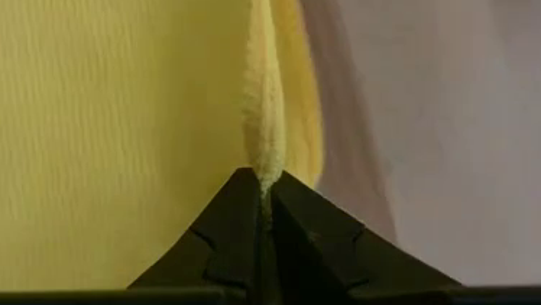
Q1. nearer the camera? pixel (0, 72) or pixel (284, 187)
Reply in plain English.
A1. Going with pixel (284, 187).

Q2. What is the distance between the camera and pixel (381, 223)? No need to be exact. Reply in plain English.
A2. 0.15 meters from the camera.

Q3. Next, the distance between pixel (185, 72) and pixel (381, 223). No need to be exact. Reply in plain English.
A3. They're about 0.08 meters apart.

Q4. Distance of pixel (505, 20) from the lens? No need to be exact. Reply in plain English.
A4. Depth: 0.15 meters.

